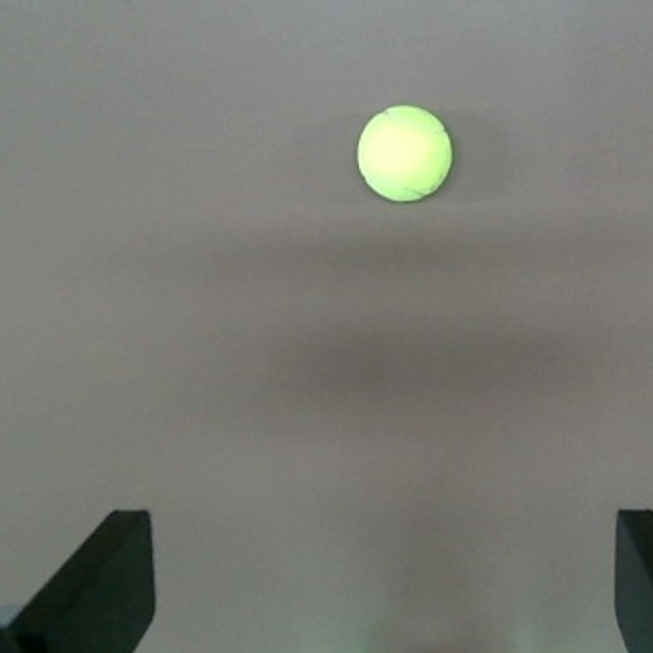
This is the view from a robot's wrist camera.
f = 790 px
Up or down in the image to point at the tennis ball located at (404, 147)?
up

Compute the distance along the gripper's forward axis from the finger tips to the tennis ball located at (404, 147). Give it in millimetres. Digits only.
375

